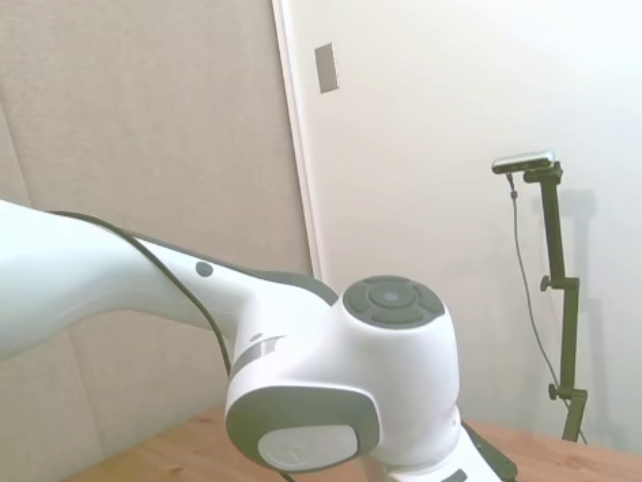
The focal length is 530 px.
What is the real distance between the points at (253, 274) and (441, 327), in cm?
18.5
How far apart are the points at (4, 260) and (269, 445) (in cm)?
19.9
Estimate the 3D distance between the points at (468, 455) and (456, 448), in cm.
1.1
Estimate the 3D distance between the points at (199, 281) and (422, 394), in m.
0.202
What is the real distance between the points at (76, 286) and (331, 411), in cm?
18.8
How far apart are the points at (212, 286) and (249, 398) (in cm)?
11.9
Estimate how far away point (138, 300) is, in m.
0.426
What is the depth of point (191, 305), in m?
0.444
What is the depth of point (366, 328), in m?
0.353
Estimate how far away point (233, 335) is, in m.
0.466
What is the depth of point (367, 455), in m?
0.437
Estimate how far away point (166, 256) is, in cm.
42.3
